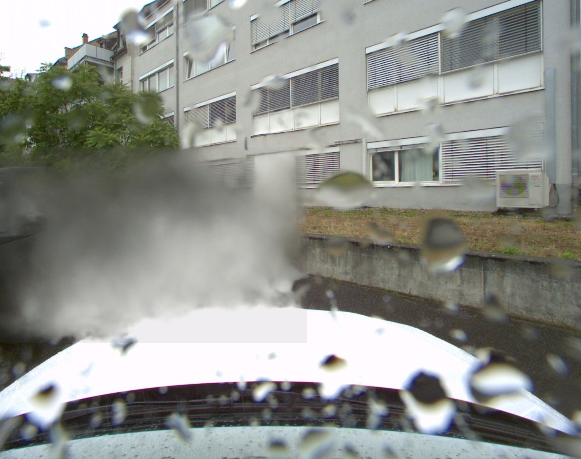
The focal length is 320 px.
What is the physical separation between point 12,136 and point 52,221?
44.1 ft

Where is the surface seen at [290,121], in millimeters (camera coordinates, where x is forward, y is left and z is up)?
(12400, 12, 4259)

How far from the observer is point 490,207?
8.81 m

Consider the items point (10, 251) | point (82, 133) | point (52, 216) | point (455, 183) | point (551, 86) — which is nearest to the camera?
point (10, 251)

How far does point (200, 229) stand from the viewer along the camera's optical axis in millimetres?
4812

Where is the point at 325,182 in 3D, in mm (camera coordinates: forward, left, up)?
(11769, -1242, 1710)

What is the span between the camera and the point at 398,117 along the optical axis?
9802 mm

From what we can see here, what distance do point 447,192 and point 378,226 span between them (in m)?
4.11

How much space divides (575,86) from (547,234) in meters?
4.51

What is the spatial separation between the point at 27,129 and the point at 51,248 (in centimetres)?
1280

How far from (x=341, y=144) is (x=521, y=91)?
15.9 feet

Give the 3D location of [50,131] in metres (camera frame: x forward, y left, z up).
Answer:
(13.94, 11.86, 4.72)

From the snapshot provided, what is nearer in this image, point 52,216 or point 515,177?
point 52,216

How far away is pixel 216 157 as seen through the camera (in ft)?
49.5

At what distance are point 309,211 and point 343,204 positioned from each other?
4.80 ft

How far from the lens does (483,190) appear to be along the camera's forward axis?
8.85m

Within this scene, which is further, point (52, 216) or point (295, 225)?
point (295, 225)

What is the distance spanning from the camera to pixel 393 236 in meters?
5.39

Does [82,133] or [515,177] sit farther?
[82,133]

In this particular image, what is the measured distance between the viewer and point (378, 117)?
33.3 feet

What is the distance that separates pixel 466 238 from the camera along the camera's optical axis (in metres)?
5.10

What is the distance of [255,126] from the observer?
13528mm

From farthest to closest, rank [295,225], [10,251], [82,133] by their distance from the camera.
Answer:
[82,133] → [295,225] → [10,251]
